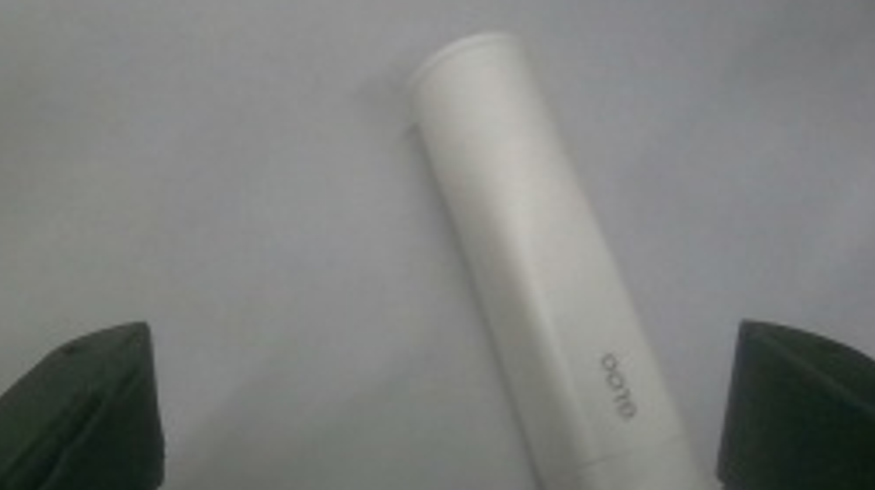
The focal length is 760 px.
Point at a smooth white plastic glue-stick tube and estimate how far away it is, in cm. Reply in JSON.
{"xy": [621, 477], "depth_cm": 11.4}
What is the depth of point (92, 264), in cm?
13.3
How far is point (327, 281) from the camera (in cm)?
13.9
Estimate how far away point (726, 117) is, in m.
0.17
